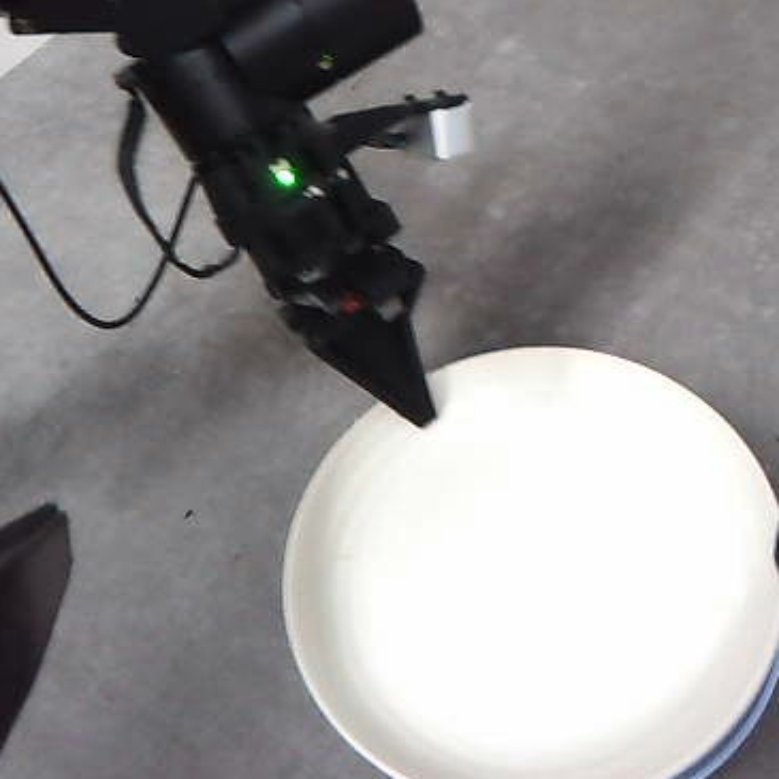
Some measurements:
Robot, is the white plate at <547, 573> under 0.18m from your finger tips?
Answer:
No
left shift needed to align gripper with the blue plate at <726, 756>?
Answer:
No
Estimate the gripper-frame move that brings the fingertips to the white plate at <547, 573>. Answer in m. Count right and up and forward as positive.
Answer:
(0.055, -0.197, 0.253)
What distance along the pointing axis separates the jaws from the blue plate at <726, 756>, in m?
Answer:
0.169
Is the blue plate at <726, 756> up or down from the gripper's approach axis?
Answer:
down
